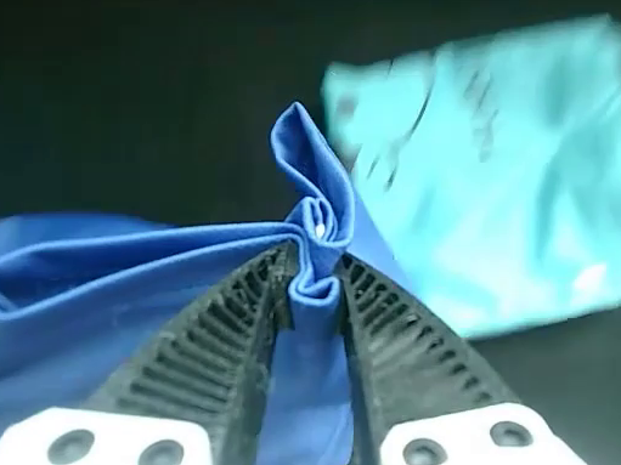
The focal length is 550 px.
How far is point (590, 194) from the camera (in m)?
0.302
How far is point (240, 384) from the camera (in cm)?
8.9
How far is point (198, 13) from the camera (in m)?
0.323
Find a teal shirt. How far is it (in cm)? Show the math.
Pixel: (504, 183)
Edge pixels: (474, 38), (528, 327)
Apparent size = √((528 − 474)² + (327 − 38)²) = 294 px
True size ≈ 17.2 cm
Depth = focal length × true size ÷ apparent size = 550 × 17.2 ÷ 294 = 32.2 cm
